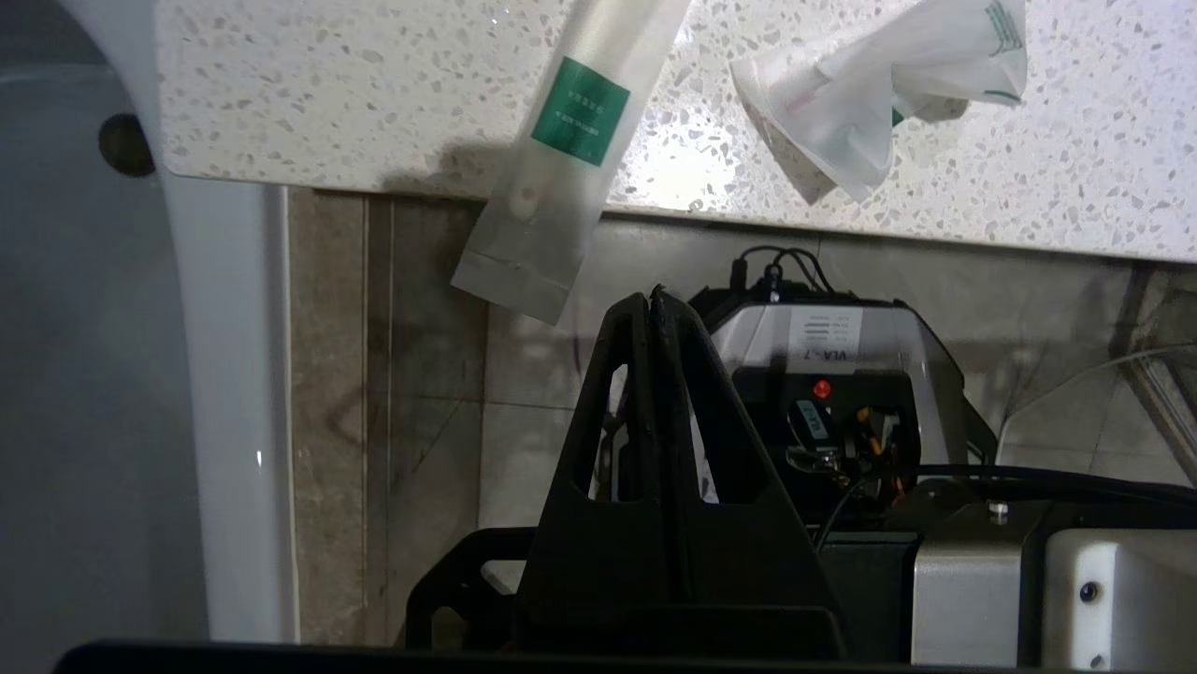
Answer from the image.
Could you estimate the x, y, z coordinates of the long white packet relative to the camera? I'd like them in m, and the axes are x forward, y right, z up.
0.218, -0.024, 0.037

Give the position of the bathtub in the camera frame (x forward, y right, z up), in m.
0.853, -0.637, -0.141

Assuming the axes x forward, y right, z up, what is the location of the green label in m relative to the camera?
0.206, -0.003, 0.083

